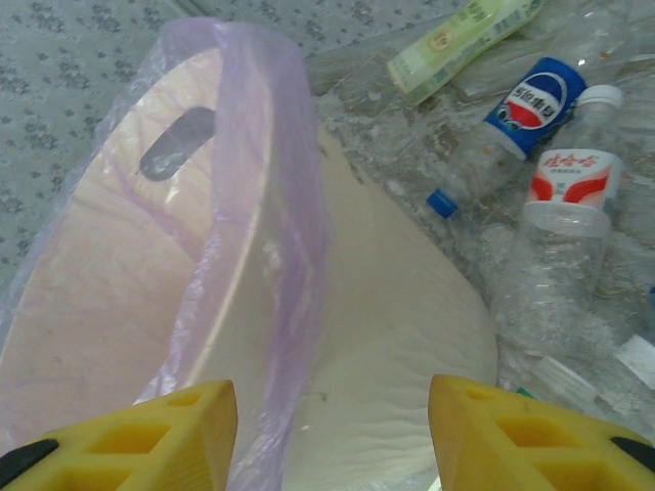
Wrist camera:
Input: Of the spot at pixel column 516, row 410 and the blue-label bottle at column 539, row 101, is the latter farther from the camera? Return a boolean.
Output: True
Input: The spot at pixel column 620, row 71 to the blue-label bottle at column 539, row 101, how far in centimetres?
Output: Around 9.4cm
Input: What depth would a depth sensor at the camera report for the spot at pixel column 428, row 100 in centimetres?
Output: Around 52.1cm
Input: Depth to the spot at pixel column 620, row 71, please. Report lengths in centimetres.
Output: Around 37.4cm
